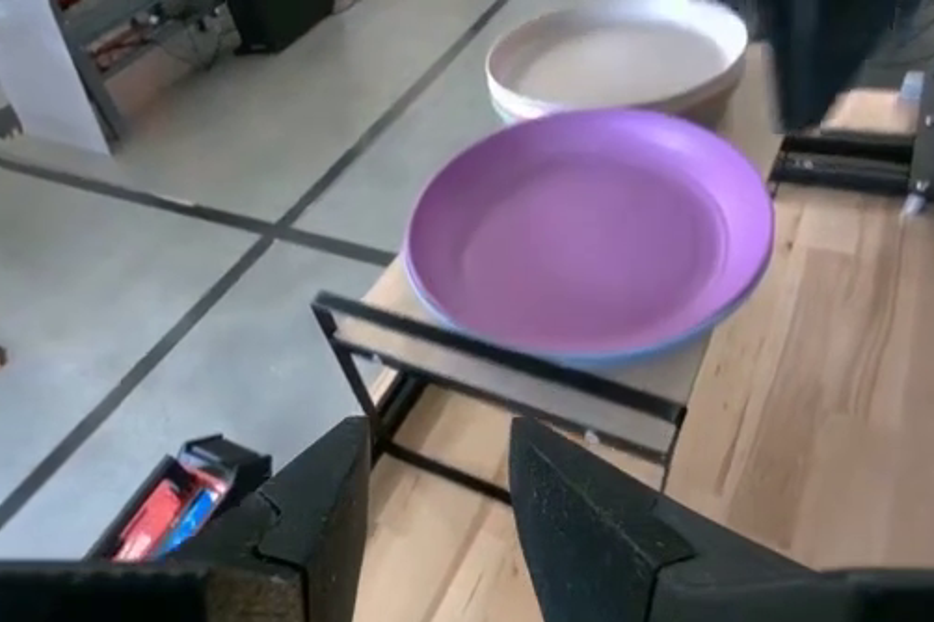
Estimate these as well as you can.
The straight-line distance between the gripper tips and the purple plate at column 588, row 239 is 28.0 cm.
